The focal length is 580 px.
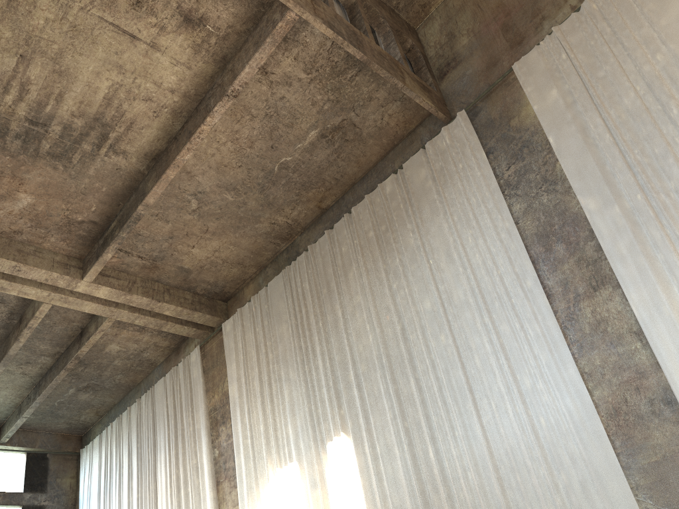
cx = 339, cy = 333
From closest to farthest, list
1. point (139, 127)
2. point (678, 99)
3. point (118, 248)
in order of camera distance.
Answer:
point (678, 99), point (139, 127), point (118, 248)

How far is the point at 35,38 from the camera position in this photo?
837 centimetres

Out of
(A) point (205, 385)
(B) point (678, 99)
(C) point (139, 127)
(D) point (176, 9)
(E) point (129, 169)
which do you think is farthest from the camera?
(A) point (205, 385)

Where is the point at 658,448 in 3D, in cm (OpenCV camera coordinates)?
(371, 134, 677)

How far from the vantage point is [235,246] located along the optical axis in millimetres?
13089

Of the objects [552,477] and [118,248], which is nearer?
[552,477]

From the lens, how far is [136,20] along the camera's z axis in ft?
27.6

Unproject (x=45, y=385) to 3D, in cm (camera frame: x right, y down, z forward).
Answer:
(-809, 144, 1603)

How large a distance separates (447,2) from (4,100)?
808 centimetres

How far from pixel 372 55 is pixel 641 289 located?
537 cm

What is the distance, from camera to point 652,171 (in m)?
7.37

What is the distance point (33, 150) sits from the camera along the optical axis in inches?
393

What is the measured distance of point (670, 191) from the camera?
719 cm

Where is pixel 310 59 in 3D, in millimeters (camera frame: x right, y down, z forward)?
(-467, -4441, 9442)

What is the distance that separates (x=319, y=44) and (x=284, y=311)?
5415 mm

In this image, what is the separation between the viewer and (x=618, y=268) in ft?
24.3

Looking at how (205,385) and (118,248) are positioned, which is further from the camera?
(205,385)

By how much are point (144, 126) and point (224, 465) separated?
7.40 meters

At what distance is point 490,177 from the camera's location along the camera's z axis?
929 centimetres

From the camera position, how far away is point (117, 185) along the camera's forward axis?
36.0ft

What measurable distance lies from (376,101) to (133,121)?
13.8 feet

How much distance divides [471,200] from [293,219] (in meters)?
4.46

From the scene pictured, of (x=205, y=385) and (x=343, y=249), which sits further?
(x=205, y=385)
